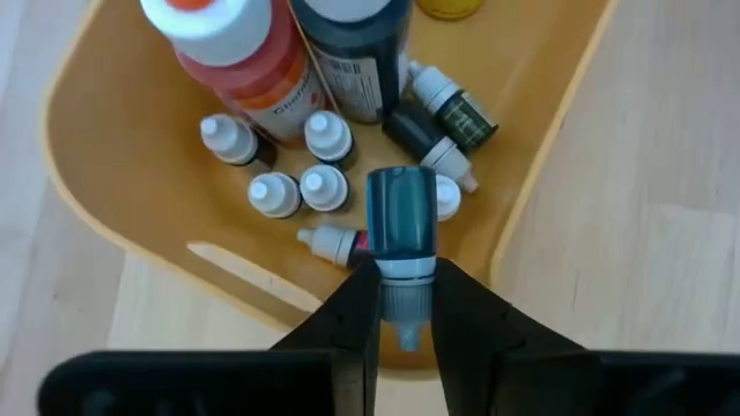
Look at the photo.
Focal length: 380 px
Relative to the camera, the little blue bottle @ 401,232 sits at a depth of 3.6 inches.
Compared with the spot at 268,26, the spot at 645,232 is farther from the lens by 3.1 inches.
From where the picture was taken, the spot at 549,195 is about 6.8 inches away.
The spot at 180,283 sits 6.9 inches from the camera.
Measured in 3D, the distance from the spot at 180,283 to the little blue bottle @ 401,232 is 5.3 inches.
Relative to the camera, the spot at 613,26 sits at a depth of 7.0 inches.
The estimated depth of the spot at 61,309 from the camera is 7.0 inches.
